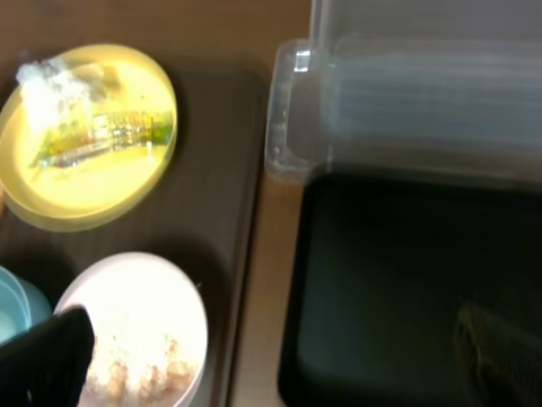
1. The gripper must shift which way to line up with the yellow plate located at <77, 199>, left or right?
Left.
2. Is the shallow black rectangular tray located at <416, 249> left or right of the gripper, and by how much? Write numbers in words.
Right by one hundred twenty-two millimetres.
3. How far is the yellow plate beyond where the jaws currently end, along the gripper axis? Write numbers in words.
Two hundred forty-two millimetres.
